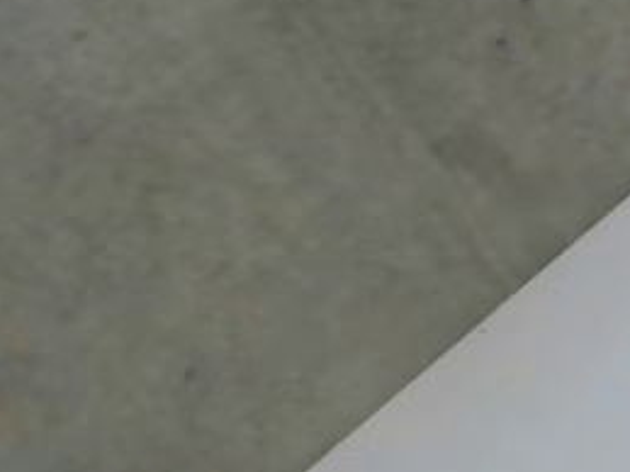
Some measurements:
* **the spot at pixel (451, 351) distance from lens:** 680 millimetres
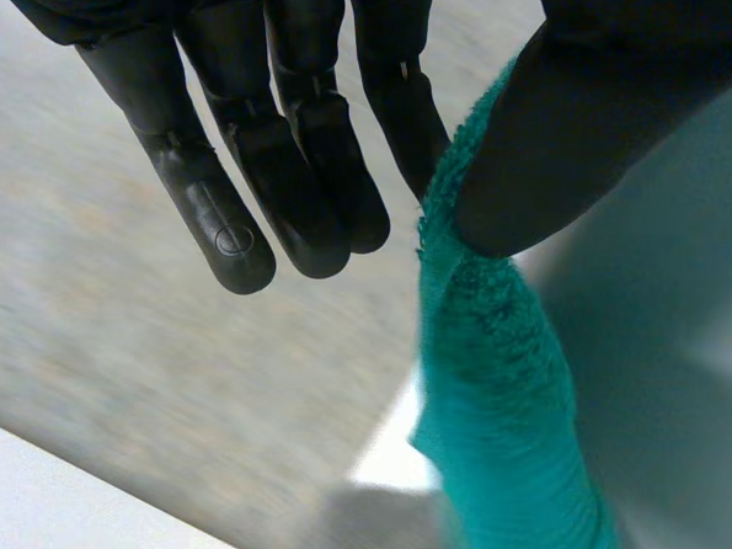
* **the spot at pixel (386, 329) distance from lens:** 622 millimetres
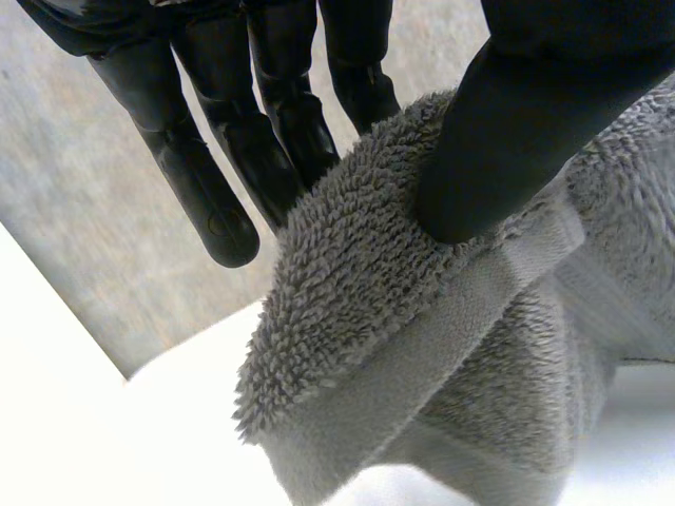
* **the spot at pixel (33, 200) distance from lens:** 611 millimetres
